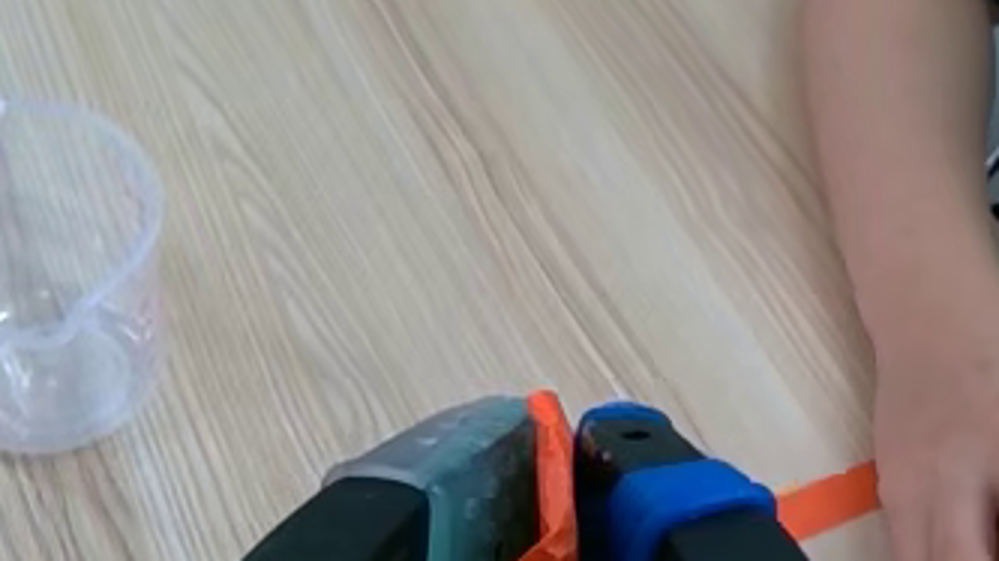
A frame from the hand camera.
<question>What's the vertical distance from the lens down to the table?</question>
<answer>About 374 mm</answer>
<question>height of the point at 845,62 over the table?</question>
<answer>About 43 mm</answer>
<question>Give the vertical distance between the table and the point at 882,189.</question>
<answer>About 41 mm</answer>
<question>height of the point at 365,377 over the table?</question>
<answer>About 0 mm</answer>
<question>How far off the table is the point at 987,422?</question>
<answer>About 63 mm</answer>
